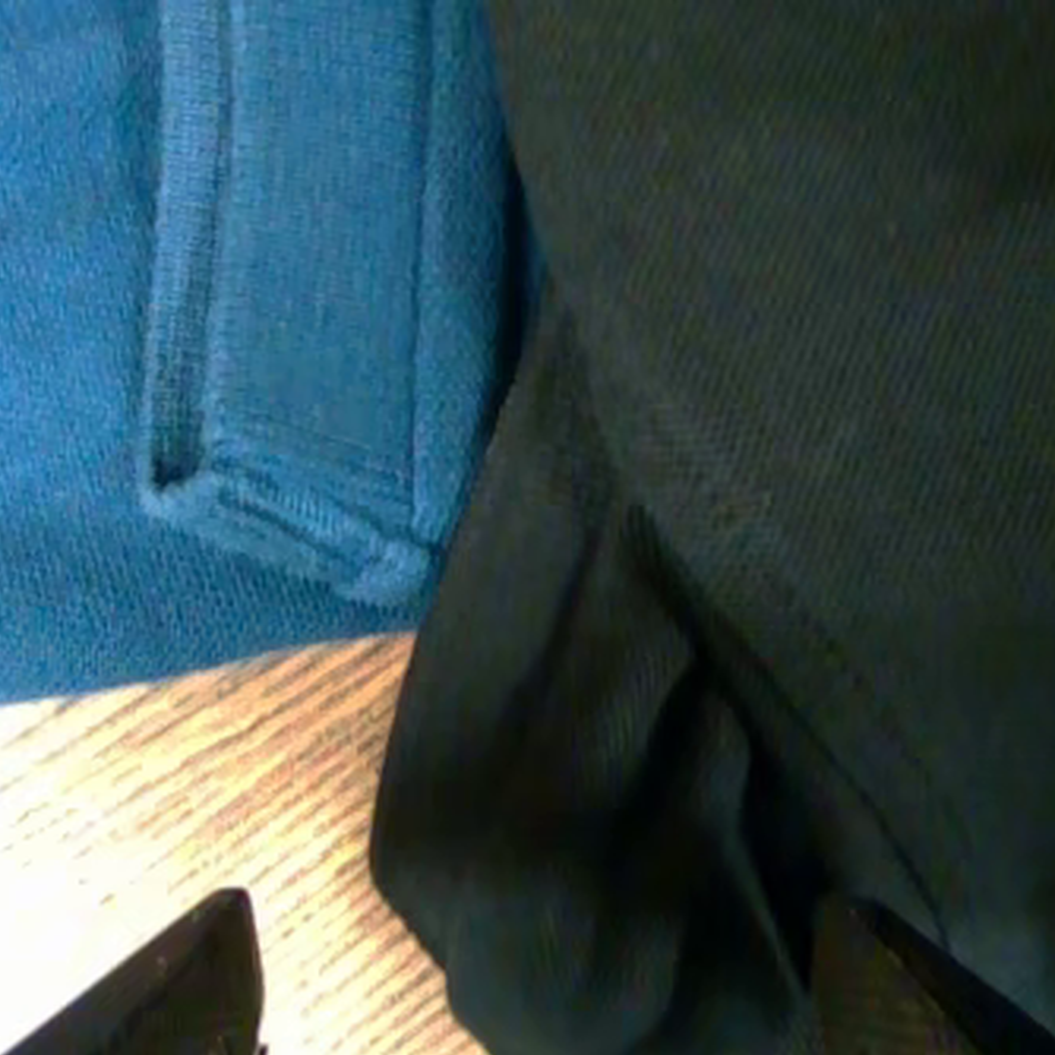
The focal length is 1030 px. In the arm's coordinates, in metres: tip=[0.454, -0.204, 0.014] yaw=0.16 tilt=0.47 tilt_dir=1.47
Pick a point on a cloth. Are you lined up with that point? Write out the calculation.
Cloth: at (36, 266)
Going straight down, the gripper lands at: (549, 911)
Gap right in the image ~ -0.052 m
Gap up in the image ~ 0.064 m
Image right, in the arm's axes = (cos(yaw), sin(yaw)) = (cos(0.16), sin(0.16)) = (0.987, 0.159)
Image up, in the arm's axes = (-sin(yaw), cos(yaw)) = (-0.159, 0.987)
Move = gap right * image right + gap up * image up = -0.052 * (0.987, 0.159) + 0.064 * (-0.159, 0.987) = (-0.061, 0.055) m
New position = tip + move = (0.454, -0.204) + (-0.061, 0.055) = (0.393, -0.149) m
Distance to move = sqrt((-0.061)**2 + 0.055**2) = 0.082 m
Lined up (within 0.02 m)? 0.082 >= 0.02, so no
